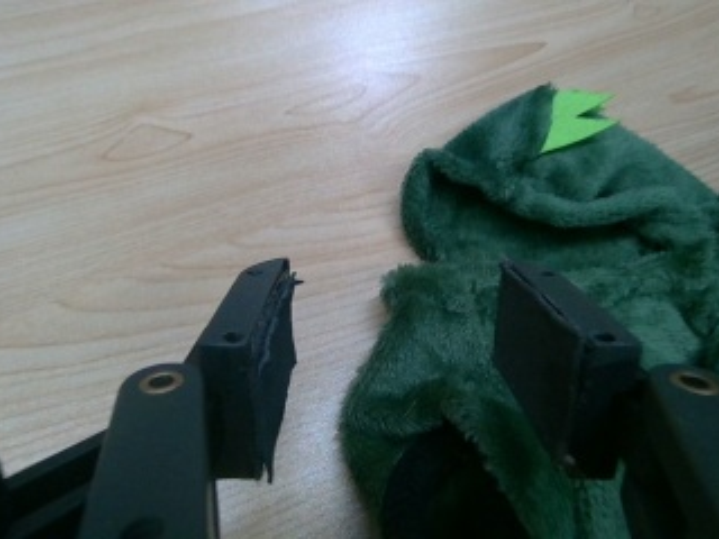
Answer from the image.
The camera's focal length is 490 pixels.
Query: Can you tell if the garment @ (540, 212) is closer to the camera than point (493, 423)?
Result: No
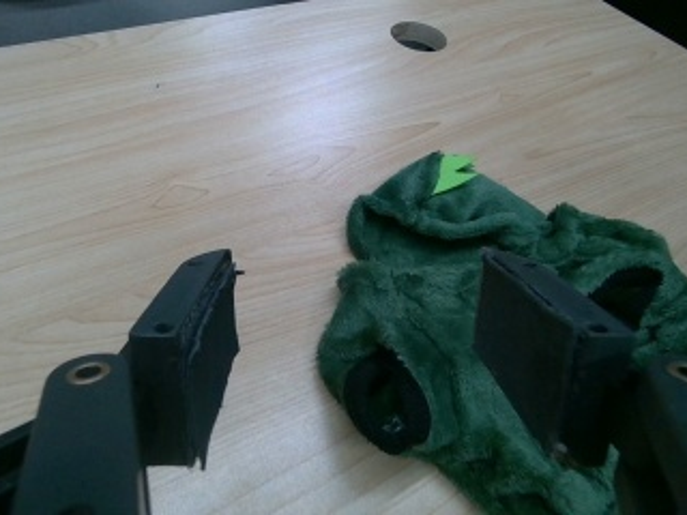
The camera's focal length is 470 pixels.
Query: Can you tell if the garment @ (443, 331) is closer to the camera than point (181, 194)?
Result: Yes
